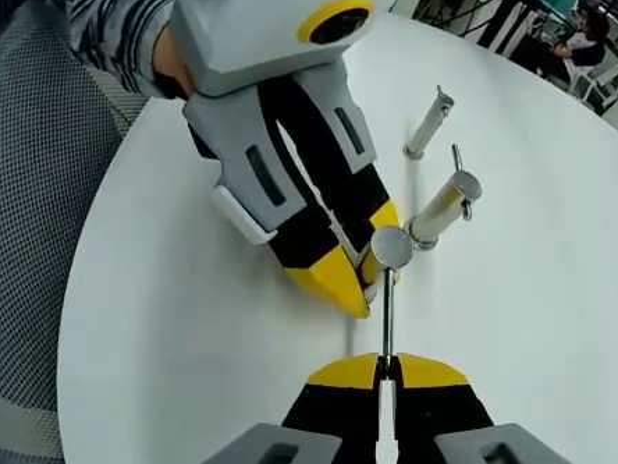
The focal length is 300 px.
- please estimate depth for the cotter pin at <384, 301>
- 12.1 centimetres
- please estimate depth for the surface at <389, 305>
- 12.1 centimetres
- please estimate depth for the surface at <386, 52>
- 31.6 centimetres
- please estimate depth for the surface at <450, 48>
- 36.7 centimetres
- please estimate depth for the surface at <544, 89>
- 39.0 centimetres
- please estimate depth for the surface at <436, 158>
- 23.8 centimetres
